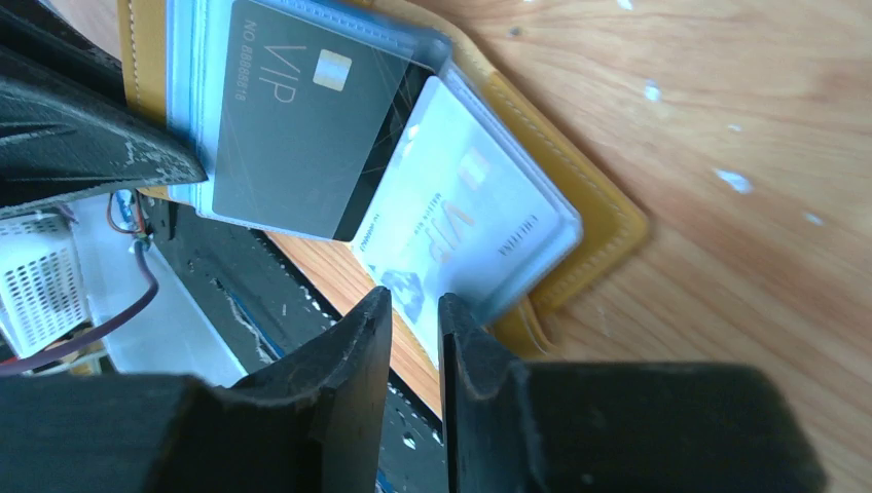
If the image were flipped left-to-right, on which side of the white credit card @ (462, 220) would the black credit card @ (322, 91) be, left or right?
right
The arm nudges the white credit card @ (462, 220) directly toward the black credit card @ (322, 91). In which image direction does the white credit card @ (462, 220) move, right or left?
left
